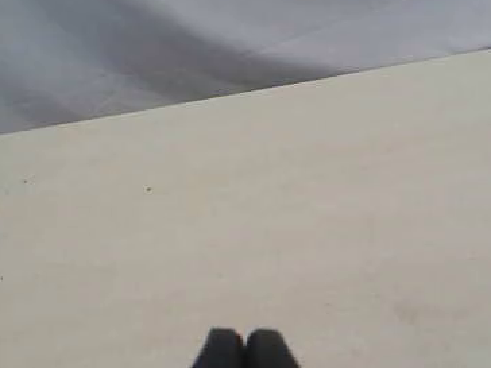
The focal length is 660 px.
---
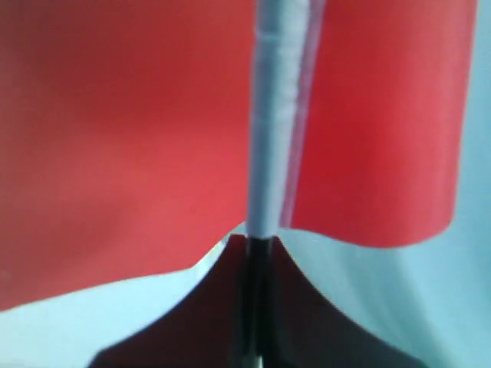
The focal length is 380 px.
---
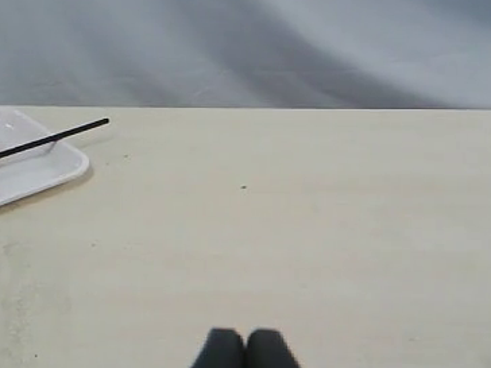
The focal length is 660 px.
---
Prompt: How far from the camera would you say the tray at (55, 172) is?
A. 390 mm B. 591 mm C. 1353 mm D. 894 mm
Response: B

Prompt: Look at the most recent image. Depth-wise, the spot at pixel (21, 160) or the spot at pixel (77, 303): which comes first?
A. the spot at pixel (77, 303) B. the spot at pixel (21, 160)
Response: A

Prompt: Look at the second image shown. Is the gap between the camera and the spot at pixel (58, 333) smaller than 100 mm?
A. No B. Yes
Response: A

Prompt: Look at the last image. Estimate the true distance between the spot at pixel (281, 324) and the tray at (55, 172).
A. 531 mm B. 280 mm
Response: B

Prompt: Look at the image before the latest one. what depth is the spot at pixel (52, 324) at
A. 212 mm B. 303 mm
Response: B

